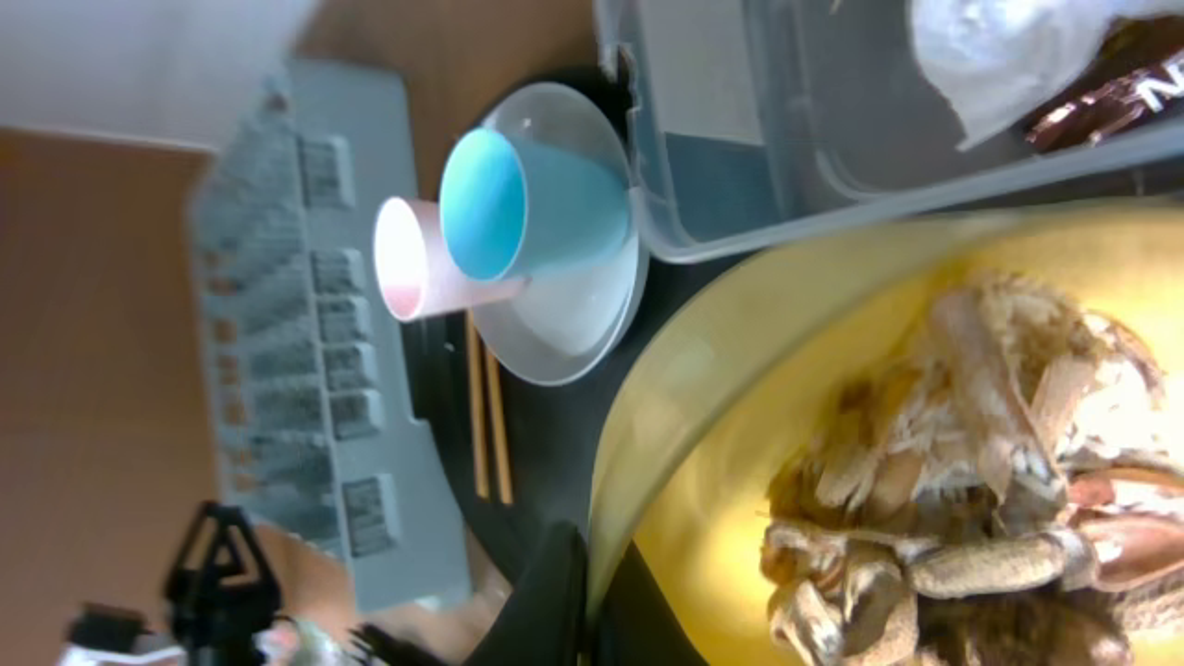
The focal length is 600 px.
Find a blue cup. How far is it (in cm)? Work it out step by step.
Location: (531, 202)
Endpoints: (534, 143), (534, 276)
Apparent span = 276 - 143 = 133 px
Physical span ≈ 6.5 cm
Distance from the camera = focal length × physical span / apparent span = 600 × 6.5 / 133 = 29.3 cm
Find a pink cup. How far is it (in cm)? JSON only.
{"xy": [426, 287], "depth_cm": 35.7}
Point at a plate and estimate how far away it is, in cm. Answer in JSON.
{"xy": [552, 330], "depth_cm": 40.7}
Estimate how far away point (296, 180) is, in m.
0.488
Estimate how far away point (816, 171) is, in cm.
25.7
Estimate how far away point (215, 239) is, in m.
0.859
